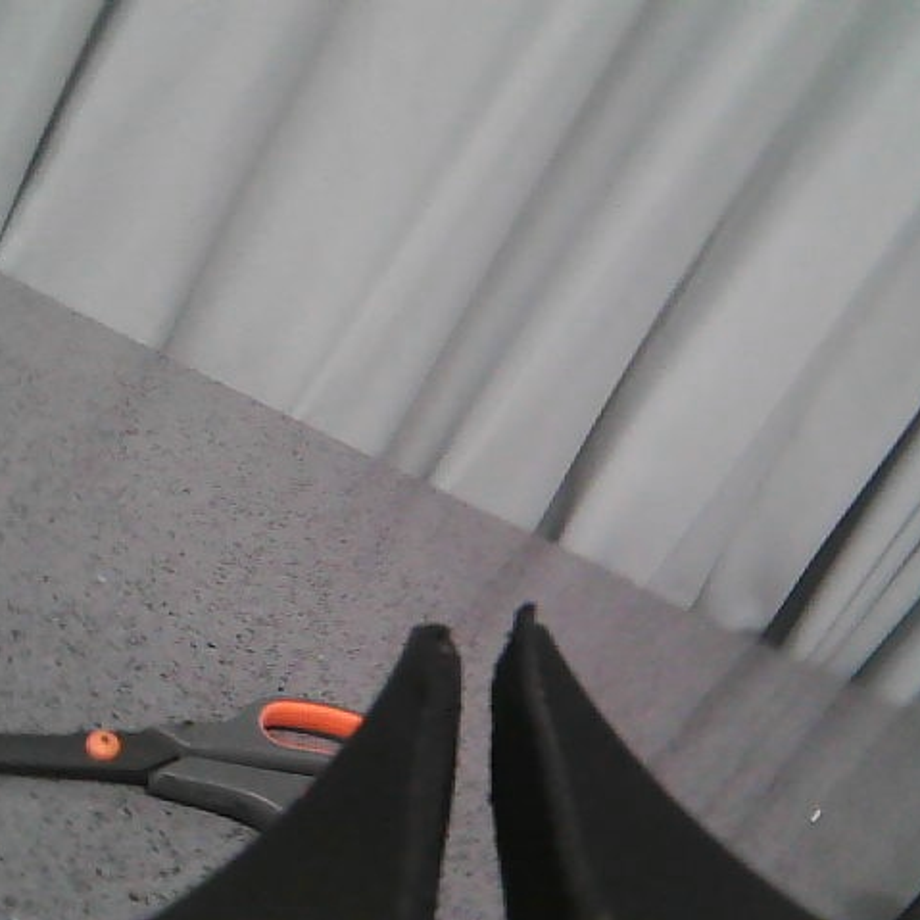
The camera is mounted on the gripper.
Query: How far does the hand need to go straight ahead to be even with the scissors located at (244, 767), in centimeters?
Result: around 15.5cm
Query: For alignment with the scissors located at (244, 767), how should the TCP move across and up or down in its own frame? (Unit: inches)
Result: left by 3.0in, down by 5.6in
